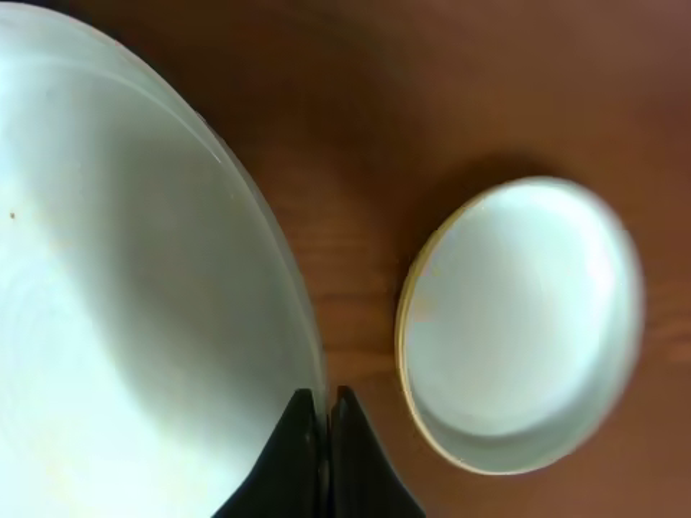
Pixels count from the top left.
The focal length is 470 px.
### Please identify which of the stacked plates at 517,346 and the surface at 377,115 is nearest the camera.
the surface at 377,115

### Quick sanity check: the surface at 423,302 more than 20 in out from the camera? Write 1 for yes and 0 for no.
0

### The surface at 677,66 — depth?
14.9 in

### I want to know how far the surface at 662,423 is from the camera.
15.7 in

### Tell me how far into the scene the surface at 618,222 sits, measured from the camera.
14.2 in

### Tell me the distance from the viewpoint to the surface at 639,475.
15.4 in

